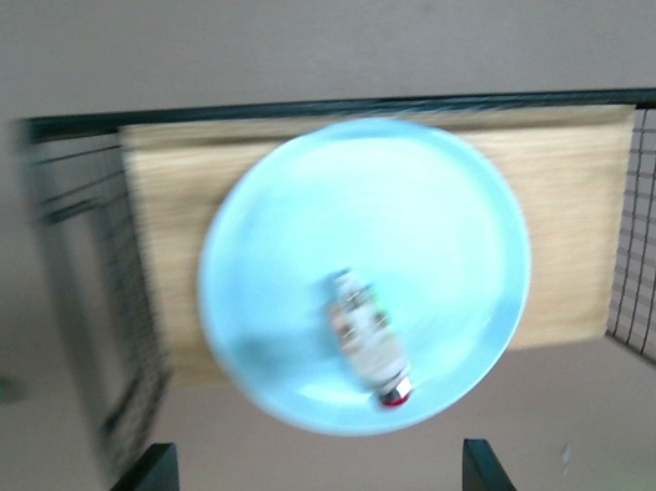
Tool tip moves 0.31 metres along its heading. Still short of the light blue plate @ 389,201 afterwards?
no
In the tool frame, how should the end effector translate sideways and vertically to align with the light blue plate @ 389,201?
right by 3.1 centimetres and up by 9.1 centimetres
